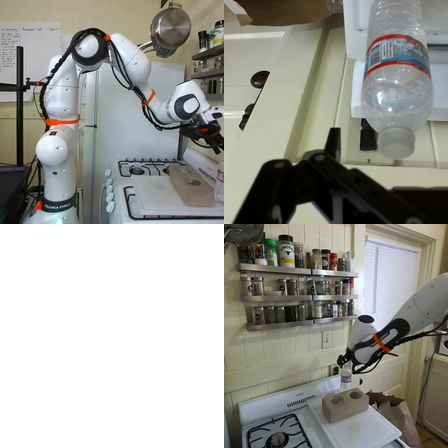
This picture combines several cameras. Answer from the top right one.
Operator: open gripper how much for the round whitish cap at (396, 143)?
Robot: 1.1in.
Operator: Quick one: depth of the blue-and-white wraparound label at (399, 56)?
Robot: 7.4in.
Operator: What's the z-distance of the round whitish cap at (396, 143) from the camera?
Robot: 6.7in.
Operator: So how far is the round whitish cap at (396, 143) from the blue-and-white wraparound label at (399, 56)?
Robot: 2.8in.
